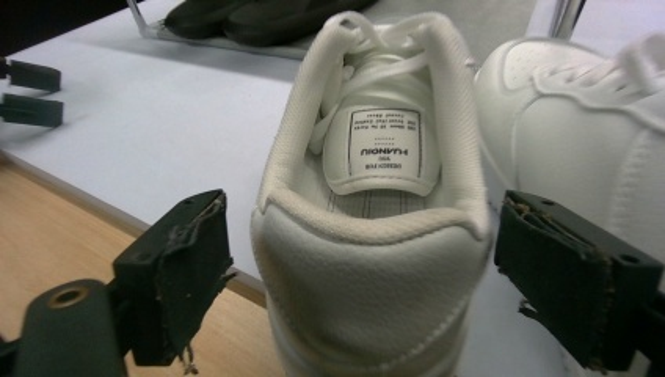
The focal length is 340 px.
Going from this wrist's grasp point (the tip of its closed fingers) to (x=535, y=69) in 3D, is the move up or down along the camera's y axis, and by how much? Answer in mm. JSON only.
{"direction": "up", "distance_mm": 67}

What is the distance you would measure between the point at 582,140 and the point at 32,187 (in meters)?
0.379

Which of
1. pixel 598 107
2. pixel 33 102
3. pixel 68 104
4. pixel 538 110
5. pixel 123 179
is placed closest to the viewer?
pixel 598 107

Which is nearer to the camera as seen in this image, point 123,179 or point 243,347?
point 243,347

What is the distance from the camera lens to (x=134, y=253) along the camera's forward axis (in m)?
0.065

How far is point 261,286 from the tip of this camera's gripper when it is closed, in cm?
9.7

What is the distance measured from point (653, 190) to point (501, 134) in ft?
0.279

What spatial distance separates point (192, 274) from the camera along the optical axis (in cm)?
7.4

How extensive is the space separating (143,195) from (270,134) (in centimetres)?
10.1

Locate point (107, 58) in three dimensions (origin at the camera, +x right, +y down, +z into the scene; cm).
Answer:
(-27.5, -15.8, 41.5)

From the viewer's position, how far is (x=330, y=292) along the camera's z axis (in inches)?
3.48

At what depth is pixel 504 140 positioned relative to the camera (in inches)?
6.59

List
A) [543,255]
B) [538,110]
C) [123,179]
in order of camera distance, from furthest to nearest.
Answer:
[123,179] → [538,110] → [543,255]

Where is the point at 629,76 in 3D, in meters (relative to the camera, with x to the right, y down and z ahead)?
(0.096, -0.036, 0.109)

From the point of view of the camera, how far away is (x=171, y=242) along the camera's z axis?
0.230 ft

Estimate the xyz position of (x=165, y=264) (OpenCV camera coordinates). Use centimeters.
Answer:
(-3.2, 1.5, 6.5)

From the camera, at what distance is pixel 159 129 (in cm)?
29.4

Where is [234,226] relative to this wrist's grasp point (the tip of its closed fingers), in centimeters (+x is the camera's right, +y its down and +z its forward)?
(-6.8, 1.7, 9.6)

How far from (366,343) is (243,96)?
279 millimetres

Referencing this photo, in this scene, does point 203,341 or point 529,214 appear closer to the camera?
point 529,214

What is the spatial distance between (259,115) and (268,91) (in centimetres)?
3.9

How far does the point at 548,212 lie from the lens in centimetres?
8.0

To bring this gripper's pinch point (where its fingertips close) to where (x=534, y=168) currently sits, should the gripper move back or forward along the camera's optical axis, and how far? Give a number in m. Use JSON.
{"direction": "forward", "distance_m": 0.032}

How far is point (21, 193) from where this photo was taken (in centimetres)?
28.0

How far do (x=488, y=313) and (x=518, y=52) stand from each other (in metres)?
0.153

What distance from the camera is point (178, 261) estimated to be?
0.227ft
